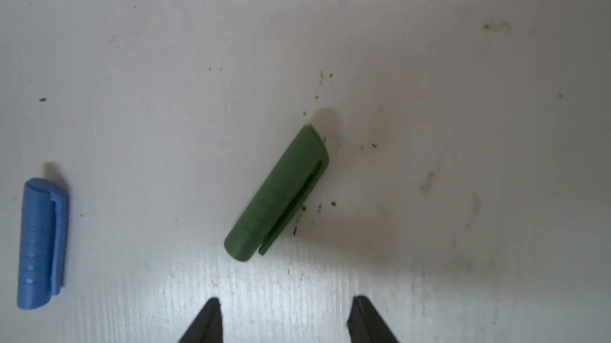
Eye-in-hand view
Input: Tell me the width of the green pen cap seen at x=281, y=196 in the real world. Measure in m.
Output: 0.017 meters
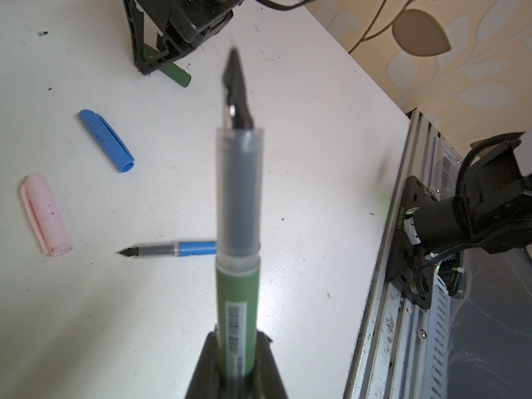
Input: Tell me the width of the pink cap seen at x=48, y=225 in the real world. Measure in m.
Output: 0.021 meters
